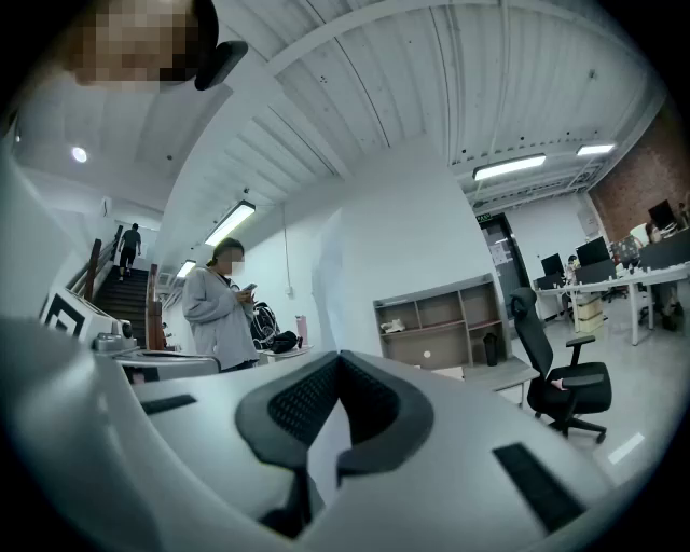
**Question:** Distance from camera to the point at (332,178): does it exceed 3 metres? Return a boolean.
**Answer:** false

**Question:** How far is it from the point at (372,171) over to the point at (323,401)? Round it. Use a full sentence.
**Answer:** The point at (372,171) and the point at (323,401) sit about 1.9 metres from each other.

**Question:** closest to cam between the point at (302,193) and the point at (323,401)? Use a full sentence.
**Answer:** Comparing the point at (302,193) and the point at (323,401), the smaller distance from the camera belongs to the point at (323,401).

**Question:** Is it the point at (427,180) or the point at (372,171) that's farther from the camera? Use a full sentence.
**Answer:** Of the point at (427,180) and the point at (372,171), the more remote from the camera is the point at (372,171).

